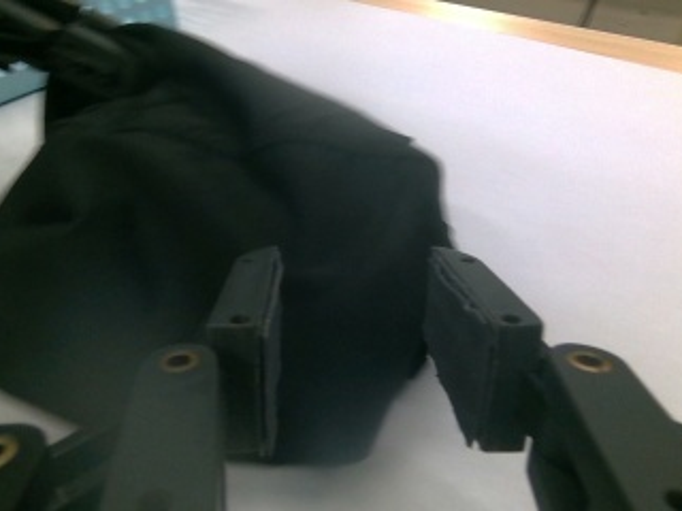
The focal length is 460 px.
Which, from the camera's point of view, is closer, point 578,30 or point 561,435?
point 561,435

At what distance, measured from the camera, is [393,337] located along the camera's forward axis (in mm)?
128

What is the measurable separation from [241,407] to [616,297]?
167mm

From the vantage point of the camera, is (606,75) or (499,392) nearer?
(499,392)

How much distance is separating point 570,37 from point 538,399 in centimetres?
42.5

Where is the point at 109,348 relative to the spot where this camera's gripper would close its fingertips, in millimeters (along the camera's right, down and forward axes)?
(-79, 25, 38)

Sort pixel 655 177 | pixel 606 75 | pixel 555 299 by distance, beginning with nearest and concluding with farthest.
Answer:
pixel 555 299 → pixel 655 177 → pixel 606 75

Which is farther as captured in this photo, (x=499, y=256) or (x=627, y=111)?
(x=627, y=111)

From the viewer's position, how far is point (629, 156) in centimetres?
24.7

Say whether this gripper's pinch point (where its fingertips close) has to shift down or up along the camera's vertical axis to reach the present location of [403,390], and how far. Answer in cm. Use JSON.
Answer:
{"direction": "down", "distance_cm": 3.9}

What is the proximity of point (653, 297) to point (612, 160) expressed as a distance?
9.1cm

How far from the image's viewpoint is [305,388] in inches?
4.68

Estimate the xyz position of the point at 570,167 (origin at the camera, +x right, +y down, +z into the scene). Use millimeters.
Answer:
(116, -45, 243)

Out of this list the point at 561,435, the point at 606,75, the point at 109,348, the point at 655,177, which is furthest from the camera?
the point at 606,75

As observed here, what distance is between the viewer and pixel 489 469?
0.14 meters

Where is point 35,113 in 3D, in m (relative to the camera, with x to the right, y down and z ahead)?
(-0.207, -0.096, 0.299)

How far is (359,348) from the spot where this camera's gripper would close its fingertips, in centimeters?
2.2

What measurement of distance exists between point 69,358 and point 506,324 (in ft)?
0.46

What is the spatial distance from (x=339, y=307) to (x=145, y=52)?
0.501 ft

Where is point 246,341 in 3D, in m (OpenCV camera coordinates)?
(-0.014, 0.013, 0.068)

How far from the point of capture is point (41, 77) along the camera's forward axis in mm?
316

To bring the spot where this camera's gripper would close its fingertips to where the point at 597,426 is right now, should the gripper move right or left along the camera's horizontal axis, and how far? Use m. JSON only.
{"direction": "right", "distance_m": 0.029}

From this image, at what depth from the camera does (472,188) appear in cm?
23.3

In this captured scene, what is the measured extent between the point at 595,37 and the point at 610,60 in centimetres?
10.1

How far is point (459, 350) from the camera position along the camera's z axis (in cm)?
8.3

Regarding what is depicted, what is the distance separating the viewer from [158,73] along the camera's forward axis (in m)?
0.20

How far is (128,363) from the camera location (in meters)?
0.15
